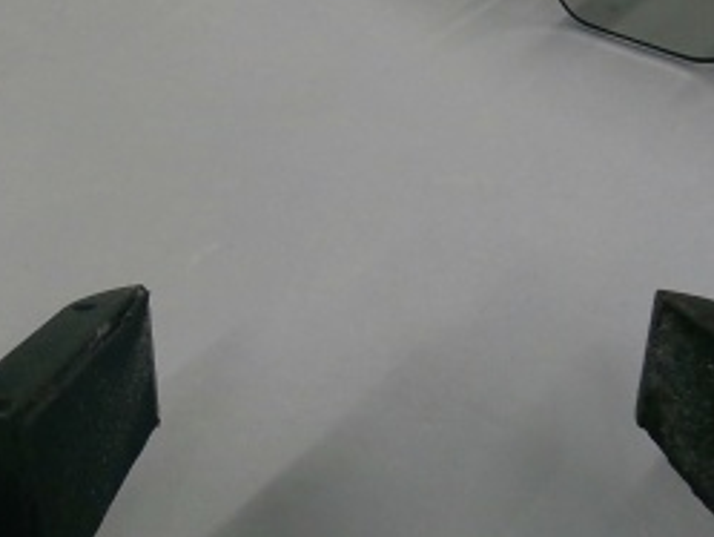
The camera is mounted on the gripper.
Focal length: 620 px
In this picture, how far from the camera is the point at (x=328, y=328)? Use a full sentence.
The distance from the camera to the point at (x=328, y=328) comes out to 131 millimetres.
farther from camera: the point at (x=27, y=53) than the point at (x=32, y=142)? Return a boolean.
true
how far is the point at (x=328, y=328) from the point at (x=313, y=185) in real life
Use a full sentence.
The distance separating the point at (x=313, y=185) and the point at (x=328, y=328) is roughly 43 millimetres.
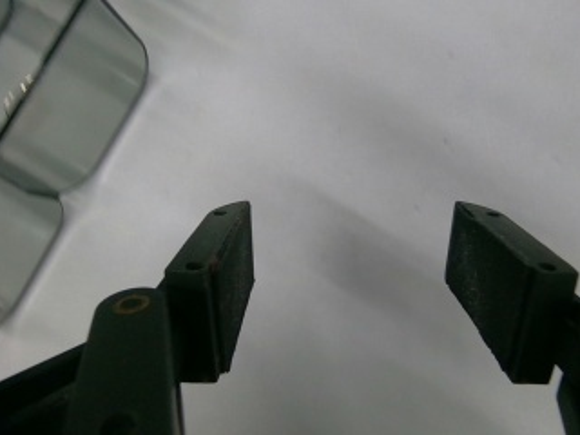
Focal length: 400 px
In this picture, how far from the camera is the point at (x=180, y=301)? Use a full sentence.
The distance from the camera to the point at (x=180, y=301) comes out to 70 millimetres.
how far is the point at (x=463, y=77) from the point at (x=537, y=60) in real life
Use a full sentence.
The distance separating the point at (x=537, y=60) and the point at (x=463, y=77) is roughly 28 millimetres.
